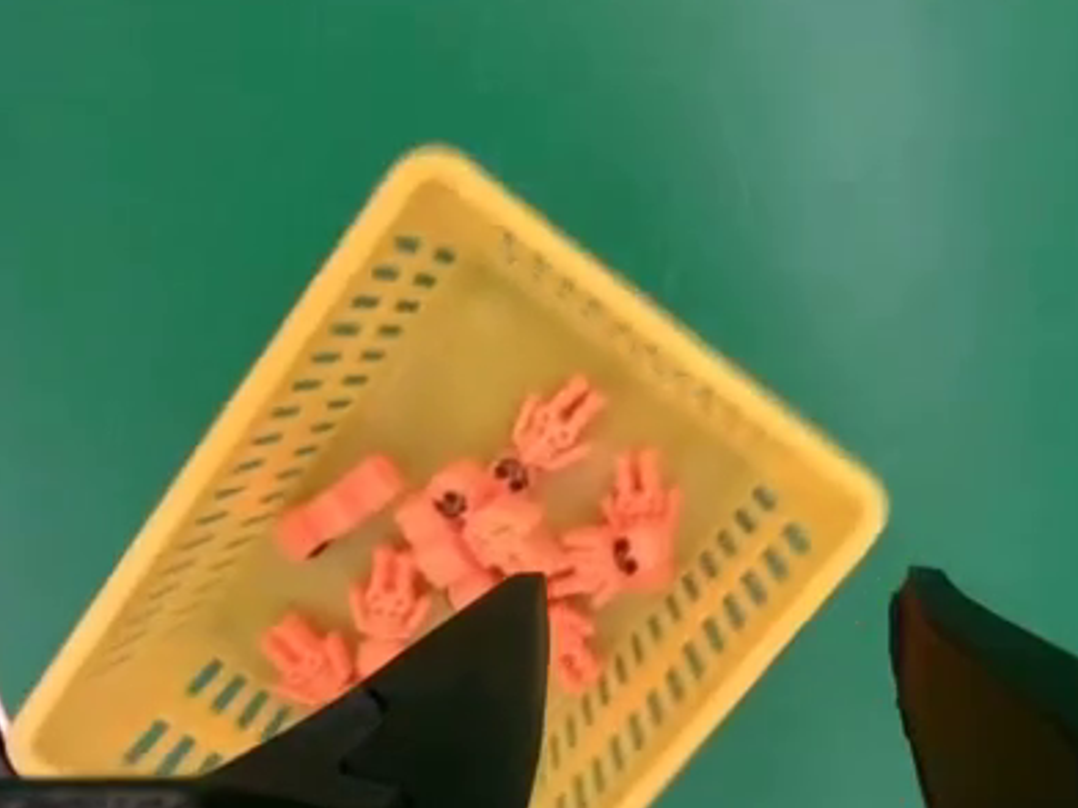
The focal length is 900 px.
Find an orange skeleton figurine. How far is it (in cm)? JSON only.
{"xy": [309, 652], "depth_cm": 22.2}
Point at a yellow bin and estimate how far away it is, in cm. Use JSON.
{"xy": [460, 306], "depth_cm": 20.9}
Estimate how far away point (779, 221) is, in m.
0.217
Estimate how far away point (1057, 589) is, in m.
0.239
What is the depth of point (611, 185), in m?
0.214
